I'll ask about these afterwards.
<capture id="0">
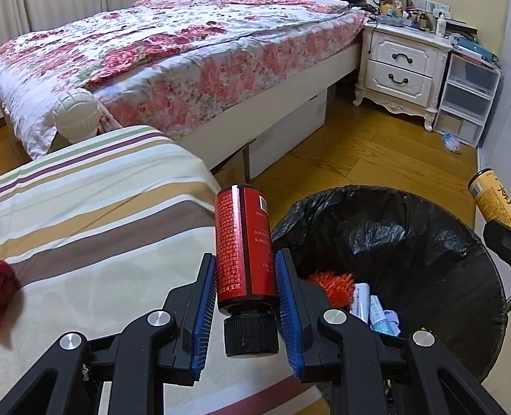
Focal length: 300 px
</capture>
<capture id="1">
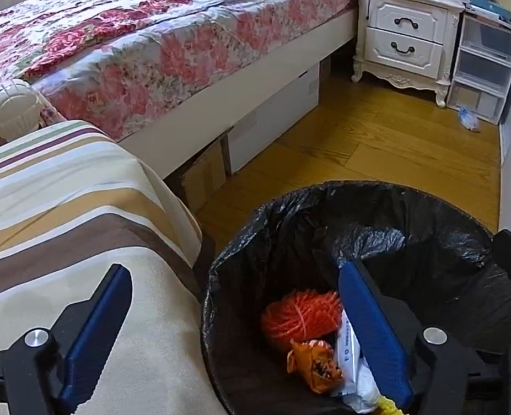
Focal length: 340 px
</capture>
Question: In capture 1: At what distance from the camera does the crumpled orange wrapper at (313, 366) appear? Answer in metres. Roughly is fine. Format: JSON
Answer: {"answer_m": 0.28}

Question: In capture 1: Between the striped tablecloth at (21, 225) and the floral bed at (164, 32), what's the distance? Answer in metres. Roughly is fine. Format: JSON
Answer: {"answer_m": 0.59}

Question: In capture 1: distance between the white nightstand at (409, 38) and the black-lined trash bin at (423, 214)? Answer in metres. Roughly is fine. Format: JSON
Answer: {"answer_m": 1.47}

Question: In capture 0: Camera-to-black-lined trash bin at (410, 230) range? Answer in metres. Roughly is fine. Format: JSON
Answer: {"answer_m": 0.33}

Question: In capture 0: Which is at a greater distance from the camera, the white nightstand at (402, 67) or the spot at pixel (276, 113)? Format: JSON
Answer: {"answer": "white nightstand at (402, 67)"}

